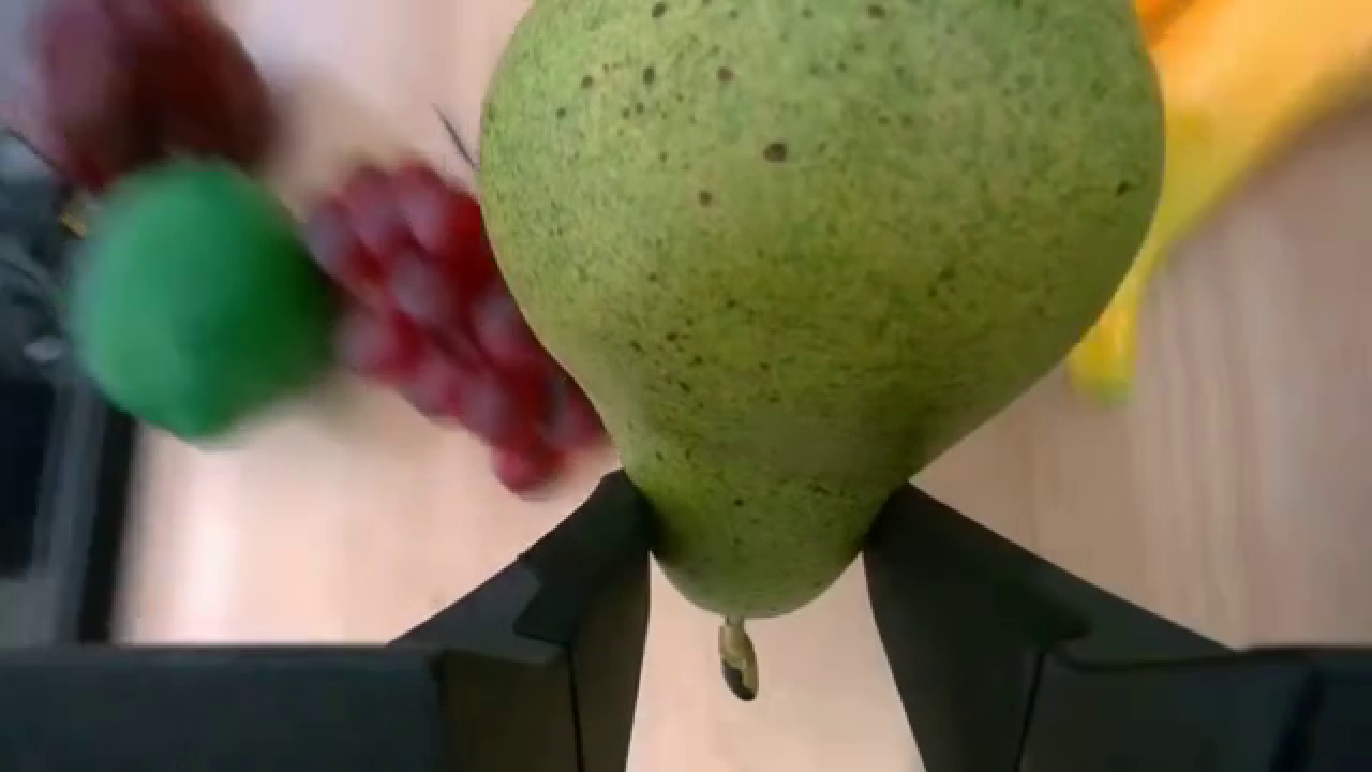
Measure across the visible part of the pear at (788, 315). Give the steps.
True size ~ 5.9 cm
Edges: (526, 315), (1096, 315)
Size in pixels = 1096 - 526 = 570 px
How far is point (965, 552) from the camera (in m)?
0.076
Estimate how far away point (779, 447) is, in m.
0.074
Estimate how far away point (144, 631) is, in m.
0.267
